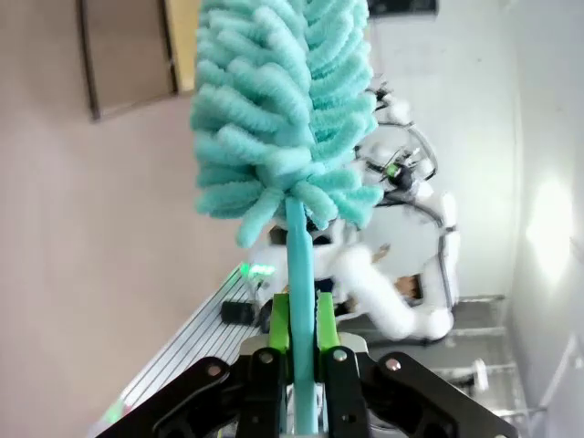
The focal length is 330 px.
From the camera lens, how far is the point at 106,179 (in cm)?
41.5

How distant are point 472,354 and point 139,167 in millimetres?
4031

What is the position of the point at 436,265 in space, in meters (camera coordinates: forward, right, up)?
(1.067, 0.476, -0.110)

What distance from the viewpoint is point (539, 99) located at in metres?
2.440

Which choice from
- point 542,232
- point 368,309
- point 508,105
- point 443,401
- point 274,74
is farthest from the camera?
point 508,105

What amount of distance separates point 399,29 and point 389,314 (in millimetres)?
3774

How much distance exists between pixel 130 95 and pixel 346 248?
31.79 inches

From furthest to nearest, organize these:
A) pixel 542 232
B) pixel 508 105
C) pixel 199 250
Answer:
pixel 508 105, pixel 542 232, pixel 199 250

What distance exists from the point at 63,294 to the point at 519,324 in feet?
14.794

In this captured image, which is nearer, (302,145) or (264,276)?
(302,145)

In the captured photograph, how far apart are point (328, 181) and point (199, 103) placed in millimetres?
61

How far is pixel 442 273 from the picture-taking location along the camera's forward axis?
104.6 cm

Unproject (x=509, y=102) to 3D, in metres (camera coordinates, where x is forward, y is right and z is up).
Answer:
(3.217, 2.568, 1.600)

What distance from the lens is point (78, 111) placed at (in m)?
0.356

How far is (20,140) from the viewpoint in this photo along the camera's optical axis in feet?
0.897

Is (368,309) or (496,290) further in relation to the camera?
(496,290)

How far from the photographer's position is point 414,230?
422.9 cm

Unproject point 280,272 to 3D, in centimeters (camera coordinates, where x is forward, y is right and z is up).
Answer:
(109.7, -6.1, -12.9)

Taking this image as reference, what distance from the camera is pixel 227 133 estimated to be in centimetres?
11.5

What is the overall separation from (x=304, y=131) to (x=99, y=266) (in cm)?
40.0

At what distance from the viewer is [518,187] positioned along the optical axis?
3553mm

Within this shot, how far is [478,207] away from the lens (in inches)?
151.41

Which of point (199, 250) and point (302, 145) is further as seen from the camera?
point (199, 250)
